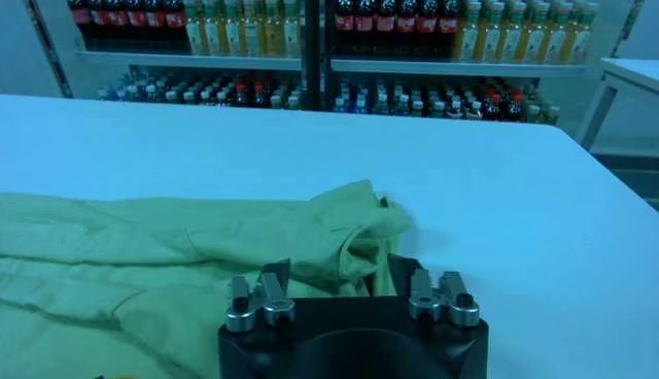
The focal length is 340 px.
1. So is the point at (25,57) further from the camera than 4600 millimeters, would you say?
No
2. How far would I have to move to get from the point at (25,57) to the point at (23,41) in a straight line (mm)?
I get 80 millimeters.
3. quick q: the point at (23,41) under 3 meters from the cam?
Yes
